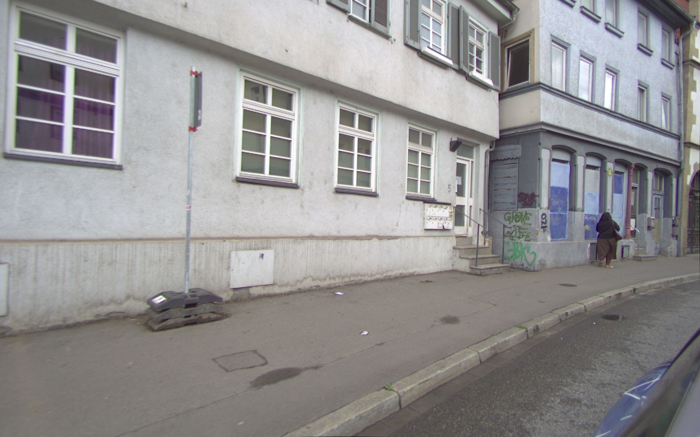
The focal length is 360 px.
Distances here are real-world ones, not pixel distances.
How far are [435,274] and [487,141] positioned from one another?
170 inches

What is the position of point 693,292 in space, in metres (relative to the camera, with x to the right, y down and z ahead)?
(7.93, 1.71, 8.25)

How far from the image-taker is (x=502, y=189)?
36.1 feet

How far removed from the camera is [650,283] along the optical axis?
866 cm

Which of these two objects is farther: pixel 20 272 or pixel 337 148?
pixel 337 148

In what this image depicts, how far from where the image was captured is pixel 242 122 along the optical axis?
5644 mm

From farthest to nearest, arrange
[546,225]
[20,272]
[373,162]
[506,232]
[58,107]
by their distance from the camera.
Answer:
[506,232] > [546,225] > [373,162] > [58,107] > [20,272]

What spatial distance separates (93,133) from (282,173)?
2644 millimetres

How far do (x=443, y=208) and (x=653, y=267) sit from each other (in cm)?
753

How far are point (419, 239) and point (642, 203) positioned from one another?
10985 millimetres

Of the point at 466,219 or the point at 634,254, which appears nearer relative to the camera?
the point at 466,219

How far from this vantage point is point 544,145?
994 cm

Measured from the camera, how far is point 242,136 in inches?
222

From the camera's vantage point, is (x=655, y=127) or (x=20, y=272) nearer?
(x=20, y=272)

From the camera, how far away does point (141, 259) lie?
14.9 feet

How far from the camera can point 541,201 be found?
9.95 m

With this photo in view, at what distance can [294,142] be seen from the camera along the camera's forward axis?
248 inches

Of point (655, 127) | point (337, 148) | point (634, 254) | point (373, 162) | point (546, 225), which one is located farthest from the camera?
point (655, 127)

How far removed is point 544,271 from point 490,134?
3.82 m

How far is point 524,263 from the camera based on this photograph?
10.9m

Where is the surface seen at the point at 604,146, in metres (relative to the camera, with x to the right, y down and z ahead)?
(8.28, -2.07, 11.56)

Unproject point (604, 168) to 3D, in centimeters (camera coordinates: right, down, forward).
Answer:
(855, -148, 1195)

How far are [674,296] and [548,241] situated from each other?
9.36 ft
